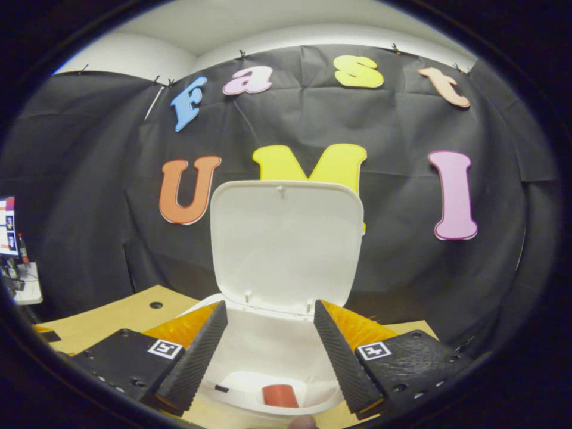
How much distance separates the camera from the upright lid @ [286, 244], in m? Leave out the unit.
0.226
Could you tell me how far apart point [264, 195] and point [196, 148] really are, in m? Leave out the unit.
0.625
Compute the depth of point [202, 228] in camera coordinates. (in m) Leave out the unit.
0.635
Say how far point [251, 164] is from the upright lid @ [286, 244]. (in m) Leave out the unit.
0.446
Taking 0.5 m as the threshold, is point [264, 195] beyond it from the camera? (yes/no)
no
